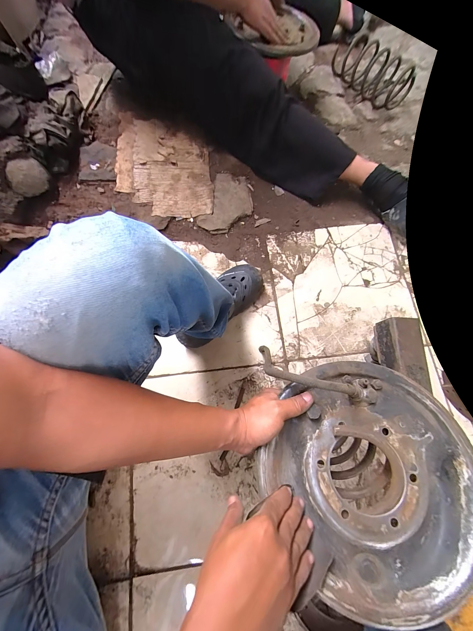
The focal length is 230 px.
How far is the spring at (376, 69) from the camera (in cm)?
87.2
